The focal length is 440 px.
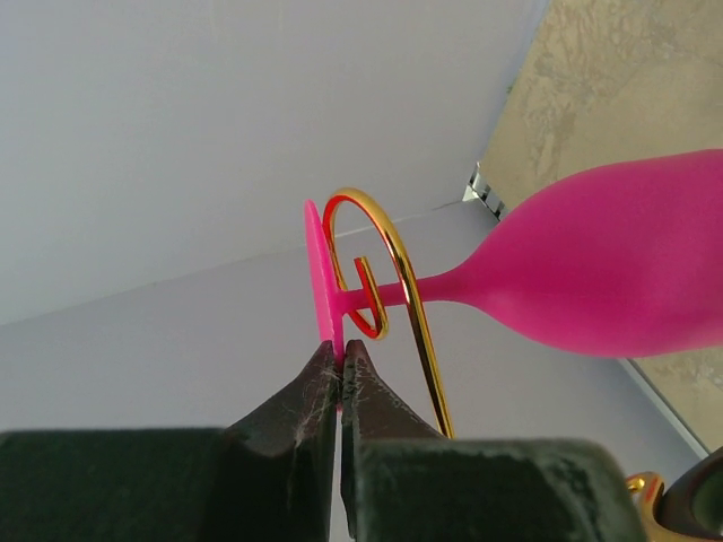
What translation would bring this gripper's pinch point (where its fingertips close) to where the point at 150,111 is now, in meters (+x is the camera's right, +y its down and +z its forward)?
(-0.156, -0.149, 0.181)

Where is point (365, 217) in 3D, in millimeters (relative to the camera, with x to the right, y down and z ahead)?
(-2, -70, 538)

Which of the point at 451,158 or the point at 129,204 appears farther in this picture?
the point at 451,158

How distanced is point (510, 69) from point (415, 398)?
34.5cm

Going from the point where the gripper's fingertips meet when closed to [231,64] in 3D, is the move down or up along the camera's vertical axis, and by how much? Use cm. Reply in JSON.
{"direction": "up", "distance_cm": 18.3}

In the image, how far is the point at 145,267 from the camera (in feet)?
1.45

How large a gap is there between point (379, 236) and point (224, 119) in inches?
9.59

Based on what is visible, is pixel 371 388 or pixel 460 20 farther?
pixel 460 20

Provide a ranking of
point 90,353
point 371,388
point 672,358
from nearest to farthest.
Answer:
1. point 371,388
2. point 672,358
3. point 90,353

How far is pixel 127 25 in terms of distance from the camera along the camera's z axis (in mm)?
281

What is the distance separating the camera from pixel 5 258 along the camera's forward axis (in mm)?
366

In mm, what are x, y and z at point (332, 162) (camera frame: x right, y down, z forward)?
(-35, -114, 446)

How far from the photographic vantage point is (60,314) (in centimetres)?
43.1

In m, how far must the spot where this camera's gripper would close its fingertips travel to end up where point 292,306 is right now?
0.33

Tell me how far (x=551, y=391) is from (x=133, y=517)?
1.566 feet

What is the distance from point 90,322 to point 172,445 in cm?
47.7

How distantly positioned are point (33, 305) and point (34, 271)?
0.160ft

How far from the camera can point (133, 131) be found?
0.34 meters

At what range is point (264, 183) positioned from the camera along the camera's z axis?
0.43m

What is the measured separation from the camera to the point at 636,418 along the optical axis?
43.3cm

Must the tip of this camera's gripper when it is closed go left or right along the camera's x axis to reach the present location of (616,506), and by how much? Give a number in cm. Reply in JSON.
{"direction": "right", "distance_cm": 2.5}

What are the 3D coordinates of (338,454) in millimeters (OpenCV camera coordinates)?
(-3, 16, 40)

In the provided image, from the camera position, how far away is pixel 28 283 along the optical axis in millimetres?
394

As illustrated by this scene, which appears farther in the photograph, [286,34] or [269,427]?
[286,34]

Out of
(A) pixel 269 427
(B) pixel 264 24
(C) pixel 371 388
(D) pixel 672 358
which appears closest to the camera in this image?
(A) pixel 269 427

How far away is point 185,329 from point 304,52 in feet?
0.93

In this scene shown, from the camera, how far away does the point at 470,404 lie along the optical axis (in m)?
0.43
